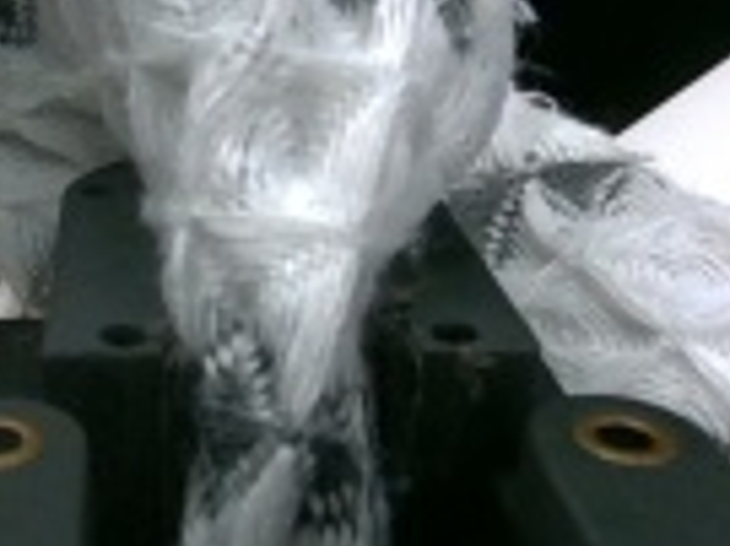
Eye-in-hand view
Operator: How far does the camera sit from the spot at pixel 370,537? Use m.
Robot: 0.081 m
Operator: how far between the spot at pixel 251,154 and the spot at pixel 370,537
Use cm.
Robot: 2.7 cm
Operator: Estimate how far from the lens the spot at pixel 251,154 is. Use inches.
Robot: 3.3 in
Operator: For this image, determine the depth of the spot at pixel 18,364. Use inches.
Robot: 3.3 in
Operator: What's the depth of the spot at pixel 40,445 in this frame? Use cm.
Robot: 6.9 cm
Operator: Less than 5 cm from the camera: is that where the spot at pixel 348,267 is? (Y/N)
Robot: N
